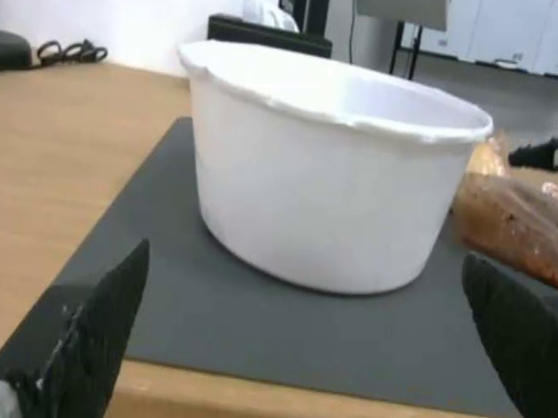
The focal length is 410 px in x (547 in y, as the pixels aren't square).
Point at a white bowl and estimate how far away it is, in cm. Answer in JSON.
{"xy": [330, 165], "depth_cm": 22.7}
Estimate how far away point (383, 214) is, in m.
0.25
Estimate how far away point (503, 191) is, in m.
0.39
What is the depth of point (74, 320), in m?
0.09
